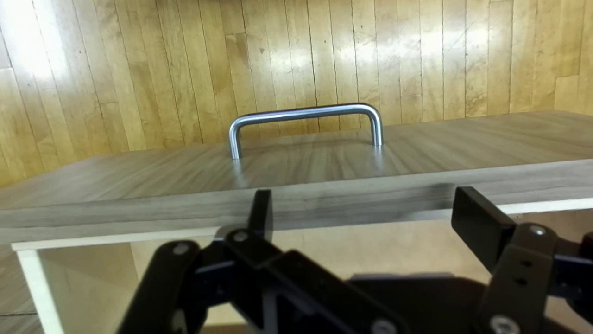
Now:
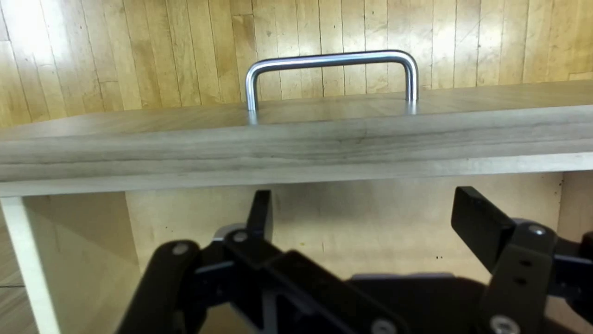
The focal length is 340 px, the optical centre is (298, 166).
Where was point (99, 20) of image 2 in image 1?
[97, 44]
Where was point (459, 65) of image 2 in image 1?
[448, 73]
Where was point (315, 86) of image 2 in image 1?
[308, 100]
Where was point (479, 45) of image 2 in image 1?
[466, 54]
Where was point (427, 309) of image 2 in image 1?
on the gripper
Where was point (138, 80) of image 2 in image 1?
[137, 100]
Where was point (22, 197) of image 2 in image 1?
[37, 250]
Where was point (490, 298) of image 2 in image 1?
on the gripper
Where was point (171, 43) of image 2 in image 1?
[168, 64]
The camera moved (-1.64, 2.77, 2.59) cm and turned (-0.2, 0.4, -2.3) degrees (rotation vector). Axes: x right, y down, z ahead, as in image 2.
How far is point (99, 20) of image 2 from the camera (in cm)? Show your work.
In image 1: (97, 44)
Lens distortion: small
Corrected for the turn = (97, 44) rotated by (0.2, -0.4, 2.3) degrees = (99, 34)
Disparity in y = 34 − 20 = 14 px
Pixels from centre = 34 − 166 = -132 px
Depth = (focal length × move down − pixels from centre × move ahead) ÷ disparity = (340 × 2.77 − (-132) × 2.59) ÷ 14 = (941.8 − (-341.88)) ÷ 14 = 1283.68 ÷ 14 = 91.7 cm
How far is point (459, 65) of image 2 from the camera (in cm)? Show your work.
In image 1: (448, 73)
Lens distortion: small
Corrected for the turn = (448, 73) rotated by (0.2, -0.4, 2.3) degrees = (449, 78)
Disparity in y = 78 − 65 = 13 px
Pixels from centre = 78 − 166 = -88 px
Depth = (focal length × move down − pixels from centre × move ahead) ÷ disparity = (340 × 2.77 − (-88) × 2.59) ÷ 13 = (941.8 − (-227.92)) ÷ 13 = 1169.72 ÷ 13 = 90.0 cm
